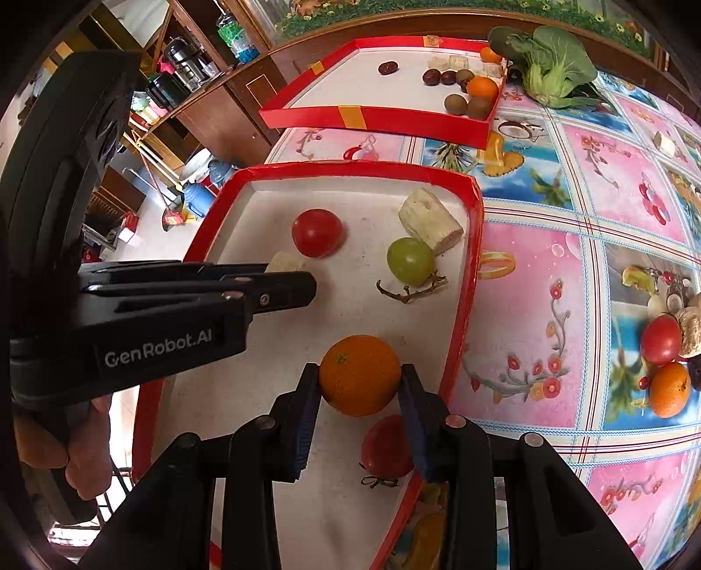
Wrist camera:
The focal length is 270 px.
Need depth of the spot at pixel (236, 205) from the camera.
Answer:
218 mm.
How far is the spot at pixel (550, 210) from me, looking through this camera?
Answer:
150 mm.
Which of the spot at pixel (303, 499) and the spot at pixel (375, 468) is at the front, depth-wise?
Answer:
The spot at pixel (375, 468).
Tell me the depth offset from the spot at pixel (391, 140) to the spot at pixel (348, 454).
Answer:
-84 mm.
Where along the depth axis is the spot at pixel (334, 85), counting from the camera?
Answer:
283 mm.
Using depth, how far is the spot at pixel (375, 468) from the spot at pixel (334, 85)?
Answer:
417 mm.
